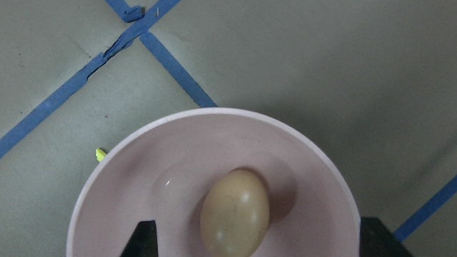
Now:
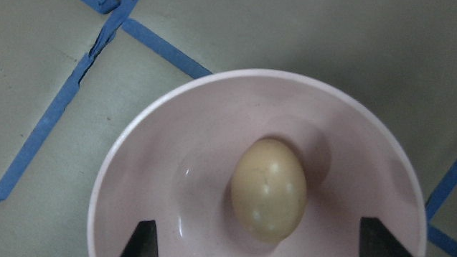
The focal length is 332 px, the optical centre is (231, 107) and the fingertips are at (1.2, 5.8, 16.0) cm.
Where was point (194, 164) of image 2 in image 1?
[175, 176]
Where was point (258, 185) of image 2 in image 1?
[227, 210]
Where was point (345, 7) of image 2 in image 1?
[337, 69]
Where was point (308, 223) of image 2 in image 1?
[262, 253]
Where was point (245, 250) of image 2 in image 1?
out of view
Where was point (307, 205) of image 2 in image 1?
[265, 237]
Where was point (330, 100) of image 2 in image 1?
[308, 152]
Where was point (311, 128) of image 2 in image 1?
[285, 169]
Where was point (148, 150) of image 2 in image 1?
[139, 156]
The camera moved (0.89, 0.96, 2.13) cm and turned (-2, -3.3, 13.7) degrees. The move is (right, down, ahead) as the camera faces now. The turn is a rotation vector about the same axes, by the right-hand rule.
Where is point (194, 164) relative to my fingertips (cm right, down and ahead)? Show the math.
Same point in image 1: (175, 176)
Lens distortion: small
With the camera's turn undone = (175, 176) rotated by (2, 3.3, -13.7) degrees = (211, 173)
Shift in x = 211 - 194 = 17 px
Pixels from centre = 211 - 231 = -20 px
Depth = (focal length · move right - pixels from centre · move ahead) / shift = (332 · 0.89 - (-20) · 2.13) / 17 = (295.48 - (-42.6)) / 17 = 338.08 / 17 = 19.9 cm
Right of the camera = (x - centre x) · depth / focal length = (194 - 231) · 19.9 / 332 = -2.2 cm
Down from the camera = (y - centre y) · depth / focal length = (164 - 107) · 19.9 / 332 = 3.4 cm
From the fingertips = (right, down, depth) - fingertips = (-2.2, 3.4, 19.9) - (1.2, 5.8, 16.0) = (-3.4, -2.4, 3.9) cm
Between the fingers? no
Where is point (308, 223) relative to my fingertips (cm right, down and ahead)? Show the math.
Same point in image 1: (262, 253)
Lens distortion: small
With the camera's turn undone = (262, 253) rotated by (2, 3.3, -13.7) degrees = (313, 227)
Shift in x = 313 - 308 = 5 px, too small to triangulate
Depth ≈ 20.4 cm
Right of the camera = (x - centre x) · depth / focal length = (308 - 231) · 20.4 / 332 = 4.7 cm
Down from the camera = (y - centre y) · depth / focal length = (223 - 107) · 20.4 / 332 = 7.1 cm
From the fingertips = (right, down, depth) - fingertips = (4.7, 7.1, 20.4) - (1.2, 5.8, 16.0) = (3.5, 1.3, 4.4) cm
Between the fingers? no
